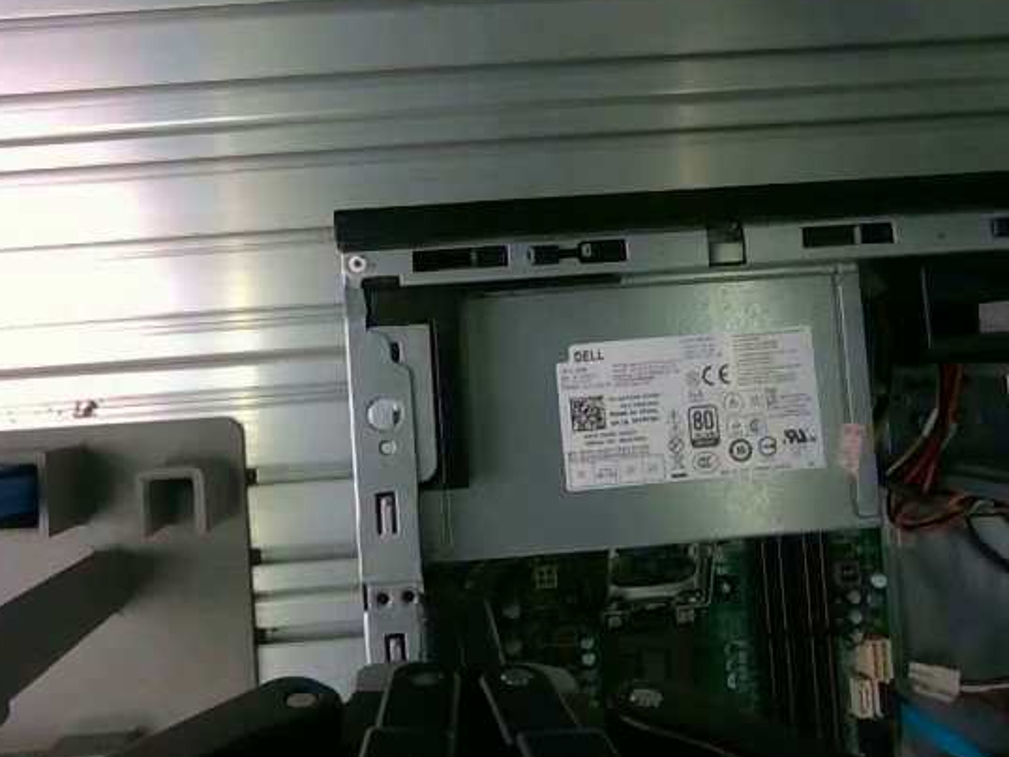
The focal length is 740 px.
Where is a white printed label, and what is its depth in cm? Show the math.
Location: (694, 407)
Edge pixels: (562, 418), (816, 395)
Size in the image = sqrt((816 - 562)**2 + (418 - 395)**2) = 255 px
True size ~ 7.6 cm
Depth = focal length * true size / size in the image = 740 * 7.6 / 255 = 22.1 cm
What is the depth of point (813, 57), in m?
0.39
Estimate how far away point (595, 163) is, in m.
0.38
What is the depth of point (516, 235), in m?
0.21
